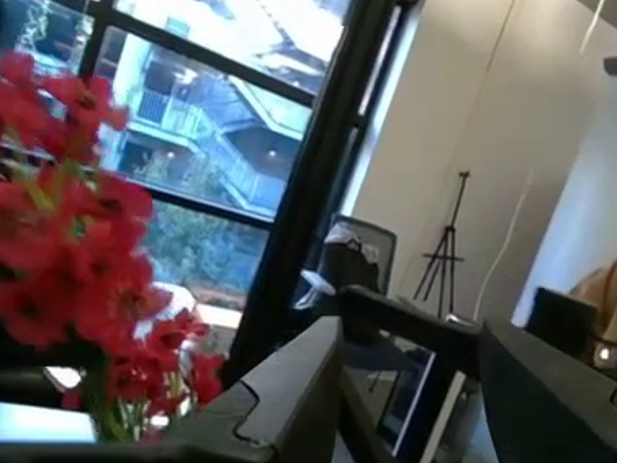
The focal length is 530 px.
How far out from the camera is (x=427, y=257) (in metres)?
3.236

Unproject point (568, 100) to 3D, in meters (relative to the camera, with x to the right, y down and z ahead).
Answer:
(1.563, -0.789, 3.047)

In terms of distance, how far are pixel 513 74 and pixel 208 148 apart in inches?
72.49

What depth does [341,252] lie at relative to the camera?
8.650 feet

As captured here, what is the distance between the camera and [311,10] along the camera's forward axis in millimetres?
3093

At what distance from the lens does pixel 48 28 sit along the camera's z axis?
8.925 ft

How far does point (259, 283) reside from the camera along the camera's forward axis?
1.641 ft

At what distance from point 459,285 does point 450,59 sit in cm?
136.4

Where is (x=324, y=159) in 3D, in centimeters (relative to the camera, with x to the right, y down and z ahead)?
(1.6, -6.5, 48.2)

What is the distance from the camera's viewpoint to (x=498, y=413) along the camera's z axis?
0.312 ft

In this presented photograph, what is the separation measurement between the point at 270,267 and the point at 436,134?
9.201 feet

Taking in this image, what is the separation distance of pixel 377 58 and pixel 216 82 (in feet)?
9.067

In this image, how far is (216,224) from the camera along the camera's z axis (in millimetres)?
3314

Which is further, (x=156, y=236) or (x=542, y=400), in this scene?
(x=156, y=236)

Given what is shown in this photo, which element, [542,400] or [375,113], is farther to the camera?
[375,113]

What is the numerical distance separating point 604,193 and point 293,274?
2614 mm

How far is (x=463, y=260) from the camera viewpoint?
3234 mm

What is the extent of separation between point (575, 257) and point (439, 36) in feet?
4.796

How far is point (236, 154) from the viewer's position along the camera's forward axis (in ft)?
10.700

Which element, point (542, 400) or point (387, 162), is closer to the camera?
point (542, 400)

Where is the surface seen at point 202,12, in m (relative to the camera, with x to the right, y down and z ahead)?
(-0.557, -1.167, 2.926)
